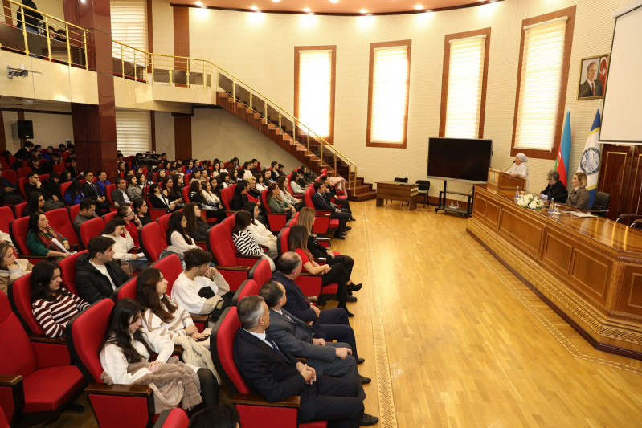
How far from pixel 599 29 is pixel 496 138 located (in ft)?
10.6

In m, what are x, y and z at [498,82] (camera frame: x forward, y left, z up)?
(10.04, -4.16, 3.09)

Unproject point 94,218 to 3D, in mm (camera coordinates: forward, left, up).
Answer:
(4691, 2482, -44)

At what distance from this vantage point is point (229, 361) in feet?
7.29

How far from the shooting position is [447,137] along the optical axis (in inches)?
429

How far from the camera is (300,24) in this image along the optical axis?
12938mm

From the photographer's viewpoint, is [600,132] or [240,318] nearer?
[240,318]

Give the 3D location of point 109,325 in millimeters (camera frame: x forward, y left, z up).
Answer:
(2453, 1211, -640)

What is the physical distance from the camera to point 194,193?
702 cm

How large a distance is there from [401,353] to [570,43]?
7340 millimetres

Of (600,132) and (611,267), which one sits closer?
(611,267)

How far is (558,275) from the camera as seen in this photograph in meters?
4.84

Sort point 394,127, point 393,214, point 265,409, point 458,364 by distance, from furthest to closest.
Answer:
point 394,127
point 393,214
point 458,364
point 265,409

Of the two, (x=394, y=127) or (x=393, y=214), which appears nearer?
(x=393, y=214)

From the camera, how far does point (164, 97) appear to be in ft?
37.7

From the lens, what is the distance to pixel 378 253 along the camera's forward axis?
22.7ft

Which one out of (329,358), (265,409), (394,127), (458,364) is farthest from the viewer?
(394,127)

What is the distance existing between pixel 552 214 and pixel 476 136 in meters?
5.75

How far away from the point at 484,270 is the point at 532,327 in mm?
1884

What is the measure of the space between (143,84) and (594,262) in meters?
10.4

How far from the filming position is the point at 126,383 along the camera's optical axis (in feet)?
7.57

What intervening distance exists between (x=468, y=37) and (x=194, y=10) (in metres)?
8.21

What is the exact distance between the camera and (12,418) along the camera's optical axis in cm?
212
